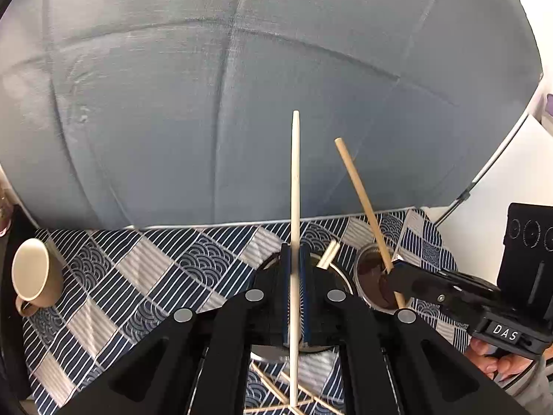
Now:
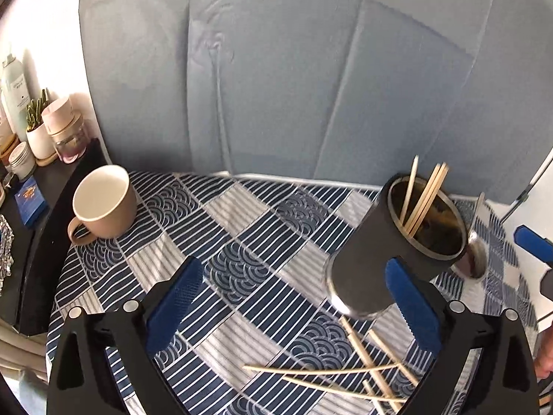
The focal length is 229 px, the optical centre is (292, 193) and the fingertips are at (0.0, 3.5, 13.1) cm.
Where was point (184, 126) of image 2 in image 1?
[81, 193]
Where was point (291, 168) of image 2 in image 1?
[190, 216]
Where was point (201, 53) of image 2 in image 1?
[73, 127]
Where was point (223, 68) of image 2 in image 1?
[95, 140]
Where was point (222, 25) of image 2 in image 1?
[83, 96]
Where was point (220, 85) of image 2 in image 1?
[98, 155]
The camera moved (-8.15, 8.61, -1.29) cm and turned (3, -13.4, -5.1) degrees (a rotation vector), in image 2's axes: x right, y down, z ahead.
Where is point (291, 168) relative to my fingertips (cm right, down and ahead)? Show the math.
Match in image 1: (190, 216)
Lens distortion: small
Corrected for the turn = (190, 216) rotated by (-3, 13.4, 5.1) degrees = (247, 220)
Disparity in y = 220 − 168 = 52 px
Pixels from centre = 220 − 193 = 27 px
Depth = (focal length × move down − pixels from centre × move ahead) / disparity = (229 × 8.61 − 27 × (-1.29)) / 52 = (1971.69 − (-34.83)) / 52 = 2006.52 / 52 = 38.6 cm
Right of the camera = (x − centre x) × depth / focal length = (291 − 292) × 38.6 / 229 = -0.2 cm
Down from the camera = (y − centre y) × depth / focal length = (168 − 193) × 38.6 / 229 = -4.2 cm
From the fingertips = (right, down, depth) − fingertips = (-0.2, -4.2, 38.6) − (0.0, 3.5, 13.1) = (-0.2, -7.7, 25.5) cm
Is that point where the fingertips would close? no
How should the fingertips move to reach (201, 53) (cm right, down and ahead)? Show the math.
Match in image 1: (73, 127)
Lens distortion: significant, but it mostly cancels in the depth
Corrected for the turn = (73, 127) rotated by (-3, 13.4, 5.1) degrees = (165, 136)
Disparity in y = 136 − 53 = 83 px
Pixels from centre = 136 − 193 = -57 px
Depth = (focal length × move down − pixels from centre × move ahead) / disparity = (229 × 8.61 − (-57) × (-1.29)) / 83 = (1971.69 − 73.53) / 83 = 1898.16 / 83 = 22.9 cm
Right of the camera ≈ -11.3 cm
Down from the camera ≈ -17.4 cm
From the fingertips = (right, down, depth) − fingertips = (-11.3, -17.4, 22.9) − (0.0, 3.5, 13.1) = (-11.3, -20.9, 9.8) cm
Is that point where the fingertips would close? no
